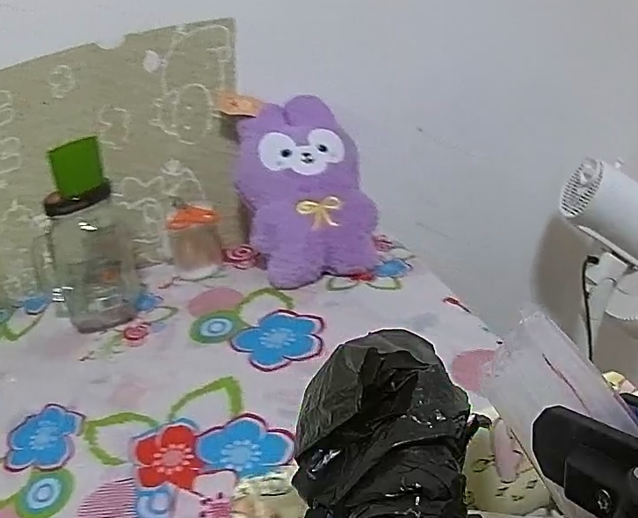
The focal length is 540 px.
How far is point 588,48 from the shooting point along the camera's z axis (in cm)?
70.0

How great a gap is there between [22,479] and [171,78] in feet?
1.447

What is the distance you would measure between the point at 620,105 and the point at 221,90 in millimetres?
601

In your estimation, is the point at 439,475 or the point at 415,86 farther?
the point at 415,86

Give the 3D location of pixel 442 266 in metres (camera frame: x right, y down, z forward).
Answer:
(0.179, 0.009, 0.780)

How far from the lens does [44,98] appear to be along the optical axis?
0.546 meters

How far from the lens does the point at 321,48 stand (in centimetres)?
61.8

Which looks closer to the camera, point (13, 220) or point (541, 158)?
point (13, 220)

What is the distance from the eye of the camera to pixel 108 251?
49.8cm

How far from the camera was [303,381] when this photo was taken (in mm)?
410

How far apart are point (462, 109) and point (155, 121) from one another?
388 mm

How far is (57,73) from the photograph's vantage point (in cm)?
54.1

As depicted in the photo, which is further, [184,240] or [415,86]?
[415,86]

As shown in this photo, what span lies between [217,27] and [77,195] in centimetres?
24.9

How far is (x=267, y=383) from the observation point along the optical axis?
41.2 centimetres

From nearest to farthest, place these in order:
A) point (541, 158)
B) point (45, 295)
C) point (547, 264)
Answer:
point (45, 295) < point (541, 158) < point (547, 264)

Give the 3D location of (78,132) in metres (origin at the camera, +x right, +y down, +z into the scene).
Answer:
(-0.276, -0.158, 0.574)

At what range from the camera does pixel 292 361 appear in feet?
1.434

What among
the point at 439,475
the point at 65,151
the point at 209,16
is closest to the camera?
the point at 439,475

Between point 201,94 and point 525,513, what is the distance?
1.778ft

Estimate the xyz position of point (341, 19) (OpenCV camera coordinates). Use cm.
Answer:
(1.8, -29.1, 60.9)

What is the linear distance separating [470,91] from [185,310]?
457mm

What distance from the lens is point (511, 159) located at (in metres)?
0.742
